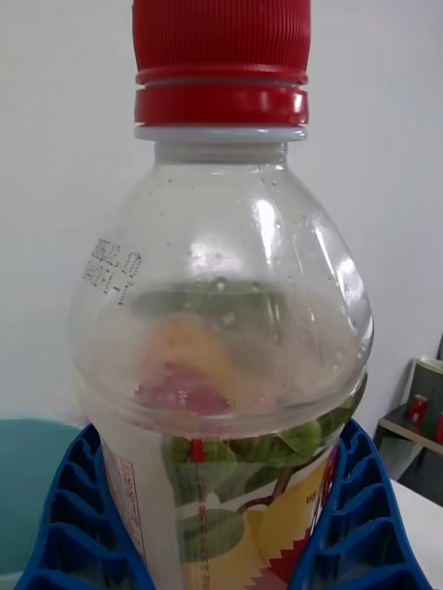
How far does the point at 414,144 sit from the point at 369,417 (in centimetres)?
91.1

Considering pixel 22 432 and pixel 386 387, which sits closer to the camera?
pixel 22 432

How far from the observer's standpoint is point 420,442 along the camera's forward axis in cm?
144.7

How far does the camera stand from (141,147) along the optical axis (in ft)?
1.217

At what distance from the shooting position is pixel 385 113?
2.379 ft

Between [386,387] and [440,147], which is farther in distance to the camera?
[386,387]

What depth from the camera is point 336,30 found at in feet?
1.856

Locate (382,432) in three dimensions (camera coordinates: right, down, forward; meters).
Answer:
(0.641, 0.548, 1.513)

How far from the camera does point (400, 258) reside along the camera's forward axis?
978mm

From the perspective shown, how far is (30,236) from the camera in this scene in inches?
12.48

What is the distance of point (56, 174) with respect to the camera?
0.320 meters

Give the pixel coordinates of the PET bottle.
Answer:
(221, 309)

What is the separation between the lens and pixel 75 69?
30.8 centimetres

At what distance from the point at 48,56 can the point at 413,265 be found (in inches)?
40.07

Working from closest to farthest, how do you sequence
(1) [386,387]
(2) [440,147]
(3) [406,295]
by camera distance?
(2) [440,147], (3) [406,295], (1) [386,387]

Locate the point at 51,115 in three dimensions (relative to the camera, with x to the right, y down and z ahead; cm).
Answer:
(-13.7, -14.4, 30.4)

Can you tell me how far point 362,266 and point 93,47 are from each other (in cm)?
68.6

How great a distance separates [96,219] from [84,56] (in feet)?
0.440
